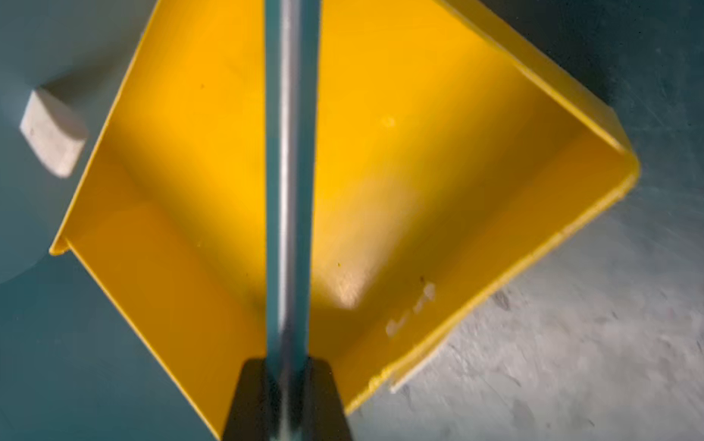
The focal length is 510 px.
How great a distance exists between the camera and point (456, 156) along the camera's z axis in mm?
210

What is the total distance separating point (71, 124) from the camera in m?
0.133

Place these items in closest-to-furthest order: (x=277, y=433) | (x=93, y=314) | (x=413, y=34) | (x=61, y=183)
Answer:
(x=277, y=433)
(x=61, y=183)
(x=413, y=34)
(x=93, y=314)

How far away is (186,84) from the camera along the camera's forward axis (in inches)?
9.51

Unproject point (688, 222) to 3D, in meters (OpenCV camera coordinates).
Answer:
(0.108, -0.002, 0.193)

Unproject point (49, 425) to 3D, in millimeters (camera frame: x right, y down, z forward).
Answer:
(-229, 143, 383)

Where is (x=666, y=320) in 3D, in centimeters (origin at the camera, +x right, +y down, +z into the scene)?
(10.5, 2.9, 20.6)

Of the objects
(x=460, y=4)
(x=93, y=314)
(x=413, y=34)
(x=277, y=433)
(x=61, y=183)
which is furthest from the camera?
(x=93, y=314)

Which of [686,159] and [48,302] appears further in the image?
[48,302]

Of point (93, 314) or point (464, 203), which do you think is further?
point (93, 314)

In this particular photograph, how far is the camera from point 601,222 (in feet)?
0.664

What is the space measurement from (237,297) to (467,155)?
136mm

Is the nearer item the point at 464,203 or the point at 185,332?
the point at 464,203

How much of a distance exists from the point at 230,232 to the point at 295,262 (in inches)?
7.29

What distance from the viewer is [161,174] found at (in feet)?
0.865

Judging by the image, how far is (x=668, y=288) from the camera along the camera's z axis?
0.664ft

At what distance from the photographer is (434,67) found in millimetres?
201

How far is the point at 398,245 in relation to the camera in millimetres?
232

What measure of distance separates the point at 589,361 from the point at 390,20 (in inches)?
5.53

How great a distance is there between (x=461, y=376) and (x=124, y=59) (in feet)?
0.600

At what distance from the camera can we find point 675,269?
199 mm

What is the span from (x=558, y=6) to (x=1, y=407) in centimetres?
47.3

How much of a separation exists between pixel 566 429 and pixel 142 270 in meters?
0.188
